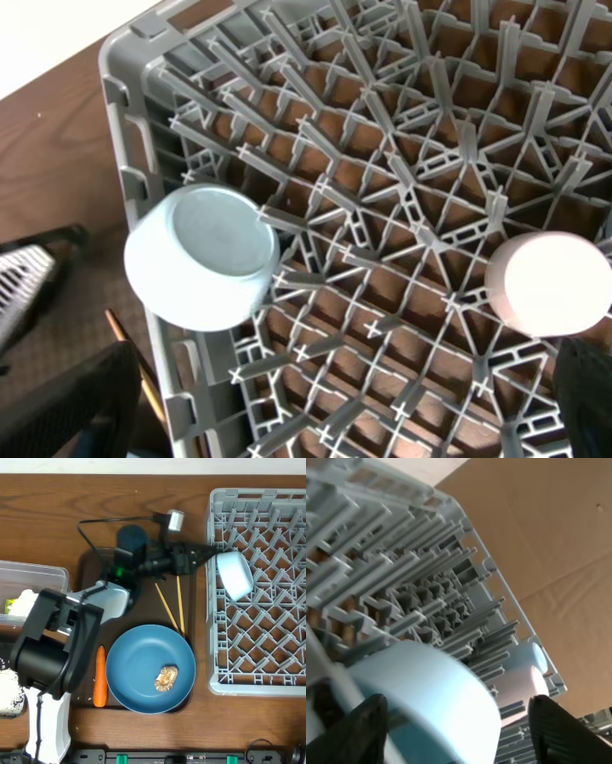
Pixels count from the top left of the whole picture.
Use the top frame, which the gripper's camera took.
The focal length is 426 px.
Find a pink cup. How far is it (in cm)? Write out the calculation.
Pixel: (551, 282)
Opposite edges: (550, 231), (550, 337)
Size in the image = 337 - 231 = 106 px
True size ≈ 6.1 cm
Depth = focal length × true size / size in the image = 426 × 6.1 / 106 = 24.5 cm
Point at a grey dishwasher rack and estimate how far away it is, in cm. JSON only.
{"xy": [121, 119], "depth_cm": 37.0}
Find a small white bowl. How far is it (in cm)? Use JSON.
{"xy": [201, 255], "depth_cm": 28.8}
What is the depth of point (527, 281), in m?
0.242
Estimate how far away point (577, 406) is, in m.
0.088
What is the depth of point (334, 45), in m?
0.416
